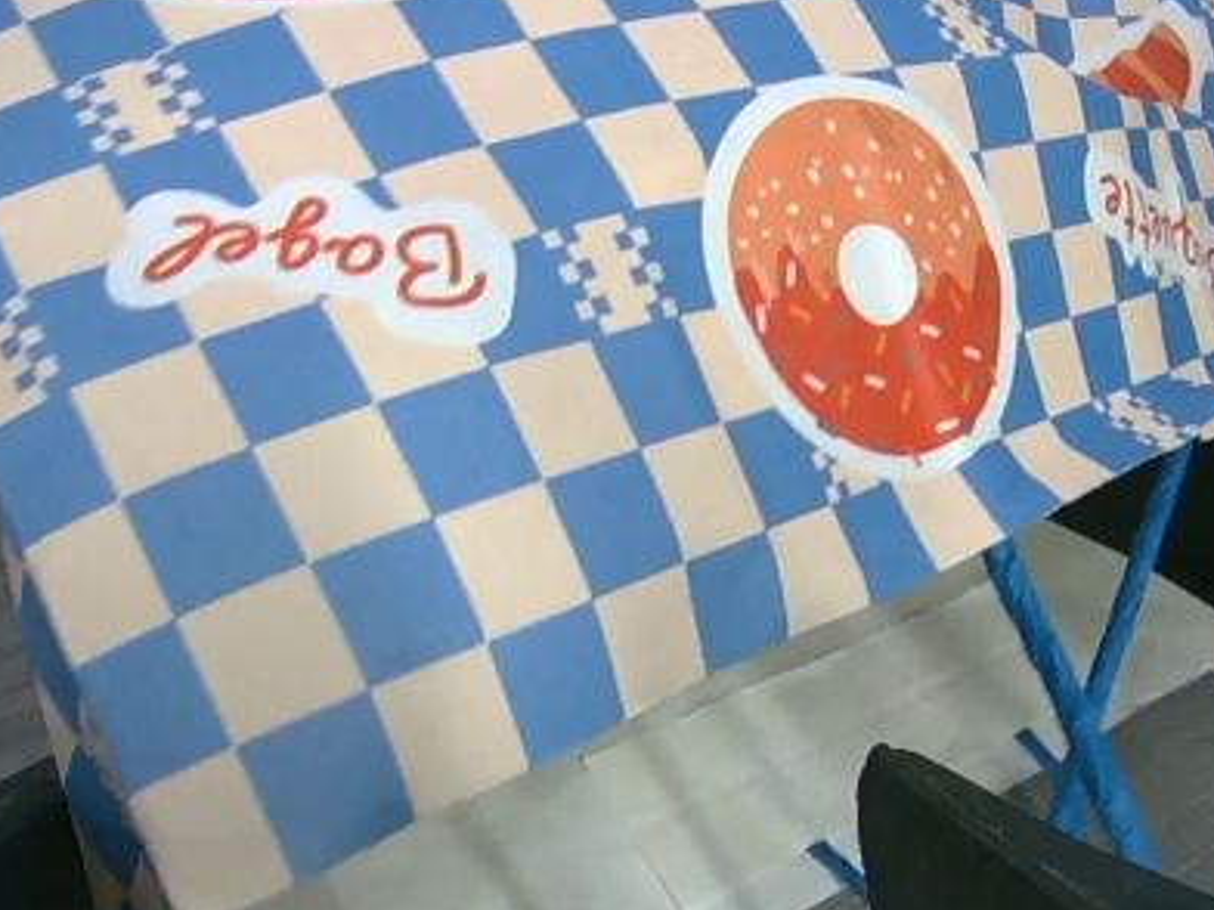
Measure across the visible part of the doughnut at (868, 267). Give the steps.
True size ≈ 4.9 cm
Edges: (825, 81), (897, 474)
Size in pixels = √((897 - 825)² + (474 - 81)²) = 400 px
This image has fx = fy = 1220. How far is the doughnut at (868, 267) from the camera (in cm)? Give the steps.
Depth = focal length · true size / size in pixels = 1220 · 4.9 / 400 = 14.9 cm
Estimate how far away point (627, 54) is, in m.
0.138
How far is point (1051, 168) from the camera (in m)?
0.164
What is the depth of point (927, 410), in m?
0.145
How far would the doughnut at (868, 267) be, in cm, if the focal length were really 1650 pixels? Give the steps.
Depth = focal length · true size / size in pixels = 1650 · 4.9 / 400 = 20.2 cm
